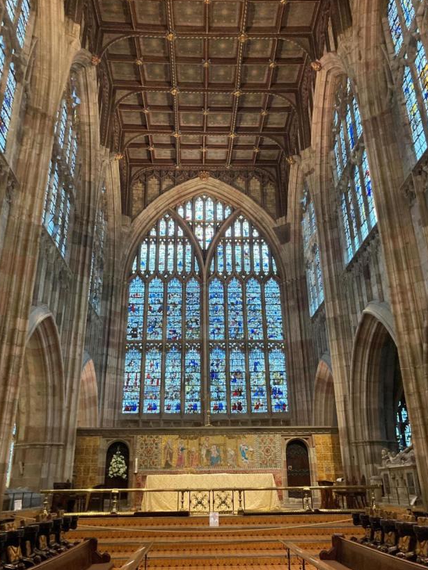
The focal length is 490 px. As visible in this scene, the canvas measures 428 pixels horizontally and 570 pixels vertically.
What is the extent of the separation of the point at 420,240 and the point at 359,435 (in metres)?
7.65

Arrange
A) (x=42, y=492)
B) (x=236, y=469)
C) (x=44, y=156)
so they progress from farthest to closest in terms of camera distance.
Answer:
(x=236, y=469)
(x=44, y=156)
(x=42, y=492)

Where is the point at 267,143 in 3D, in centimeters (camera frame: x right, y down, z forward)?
(302, -799, 2800)

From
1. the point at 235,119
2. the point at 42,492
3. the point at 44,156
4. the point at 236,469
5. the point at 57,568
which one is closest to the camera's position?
the point at 57,568

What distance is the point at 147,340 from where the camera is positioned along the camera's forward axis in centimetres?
2654

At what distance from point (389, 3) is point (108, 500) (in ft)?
61.9

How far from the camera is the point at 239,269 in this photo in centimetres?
2859

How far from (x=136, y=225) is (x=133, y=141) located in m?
4.61

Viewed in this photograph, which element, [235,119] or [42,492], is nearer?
[42,492]

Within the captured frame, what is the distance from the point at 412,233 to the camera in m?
13.0

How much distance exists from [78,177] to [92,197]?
96cm

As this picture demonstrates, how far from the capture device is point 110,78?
898 inches

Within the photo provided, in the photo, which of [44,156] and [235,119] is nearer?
[44,156]

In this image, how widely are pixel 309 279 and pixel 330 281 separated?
248 inches

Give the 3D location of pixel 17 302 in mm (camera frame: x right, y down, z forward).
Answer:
(-4867, 441, 12273)

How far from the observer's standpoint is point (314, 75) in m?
21.6

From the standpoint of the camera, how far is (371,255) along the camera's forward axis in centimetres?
1627

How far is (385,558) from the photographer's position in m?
4.43

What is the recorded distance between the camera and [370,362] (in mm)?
17068

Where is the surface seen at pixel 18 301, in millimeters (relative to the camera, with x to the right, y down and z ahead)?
(-4859, 407, 12297)

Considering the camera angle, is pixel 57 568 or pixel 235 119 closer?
pixel 57 568

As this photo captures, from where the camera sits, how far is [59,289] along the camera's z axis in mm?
17284

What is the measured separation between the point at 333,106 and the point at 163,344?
14313 millimetres
